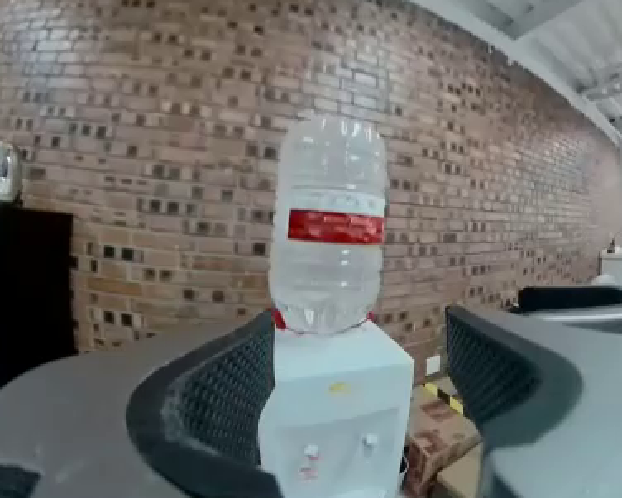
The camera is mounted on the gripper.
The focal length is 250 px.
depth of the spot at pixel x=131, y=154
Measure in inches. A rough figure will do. 32
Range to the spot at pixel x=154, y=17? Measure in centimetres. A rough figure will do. 71
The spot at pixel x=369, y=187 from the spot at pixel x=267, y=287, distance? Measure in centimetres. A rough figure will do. 64
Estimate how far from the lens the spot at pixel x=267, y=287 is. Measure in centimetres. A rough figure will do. 98
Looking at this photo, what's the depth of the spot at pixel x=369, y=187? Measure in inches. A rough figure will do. 18
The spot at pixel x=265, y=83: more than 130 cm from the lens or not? no
